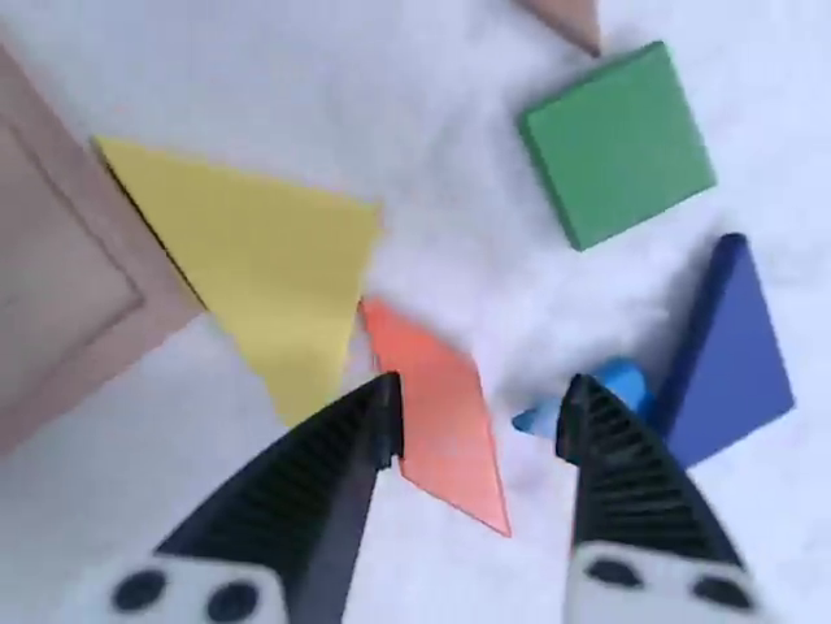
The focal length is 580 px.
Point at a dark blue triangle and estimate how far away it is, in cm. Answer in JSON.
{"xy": [727, 345], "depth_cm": 14.2}
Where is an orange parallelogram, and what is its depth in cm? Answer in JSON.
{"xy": [442, 416], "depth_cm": 15.2}
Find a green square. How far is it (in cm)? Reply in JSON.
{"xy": [622, 144], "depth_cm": 13.3}
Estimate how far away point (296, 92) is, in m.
0.138
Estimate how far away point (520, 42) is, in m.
0.137
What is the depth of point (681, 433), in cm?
14.3
